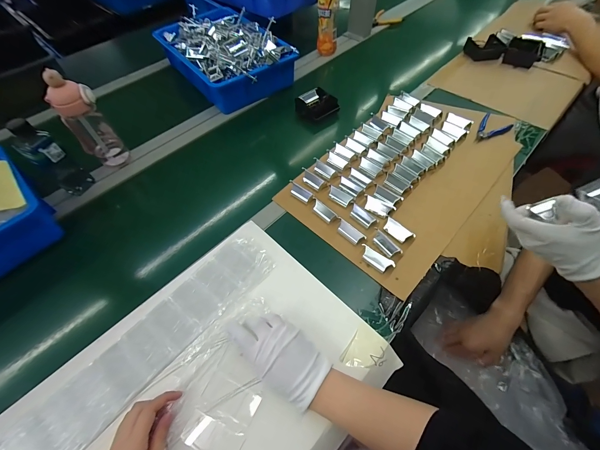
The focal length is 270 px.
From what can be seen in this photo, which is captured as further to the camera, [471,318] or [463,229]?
[471,318]

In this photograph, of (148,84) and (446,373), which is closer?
(446,373)

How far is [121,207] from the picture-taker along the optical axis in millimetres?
728

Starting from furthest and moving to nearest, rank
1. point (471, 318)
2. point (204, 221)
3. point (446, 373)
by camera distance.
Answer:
1. point (204, 221)
2. point (471, 318)
3. point (446, 373)

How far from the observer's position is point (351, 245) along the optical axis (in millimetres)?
505

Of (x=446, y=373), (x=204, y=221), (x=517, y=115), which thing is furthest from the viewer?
(x=204, y=221)

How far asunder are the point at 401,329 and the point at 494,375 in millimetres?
342

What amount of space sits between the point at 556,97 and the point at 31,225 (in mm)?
1295

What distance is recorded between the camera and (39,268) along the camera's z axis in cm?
59.5

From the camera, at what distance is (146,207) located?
0.815 meters

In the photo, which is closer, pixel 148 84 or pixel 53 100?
pixel 53 100

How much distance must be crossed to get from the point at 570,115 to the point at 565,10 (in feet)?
1.204

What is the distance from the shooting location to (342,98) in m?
1.161

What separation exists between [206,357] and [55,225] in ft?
1.535

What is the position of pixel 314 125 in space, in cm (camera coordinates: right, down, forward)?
(4.0, -27.9, 75.7)

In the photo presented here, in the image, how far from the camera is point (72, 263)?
688 mm

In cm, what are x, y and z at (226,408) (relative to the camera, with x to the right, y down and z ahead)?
(-10.7, 26.8, 39.2)

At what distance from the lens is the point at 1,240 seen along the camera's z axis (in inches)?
18.87

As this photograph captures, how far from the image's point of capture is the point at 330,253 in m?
0.504

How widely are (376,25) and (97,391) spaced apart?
1420 mm

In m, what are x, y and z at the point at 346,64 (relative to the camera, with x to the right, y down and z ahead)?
(0.184, -0.632, 1.061)

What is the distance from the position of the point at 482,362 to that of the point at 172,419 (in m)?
0.596

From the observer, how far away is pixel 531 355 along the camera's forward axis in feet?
1.771
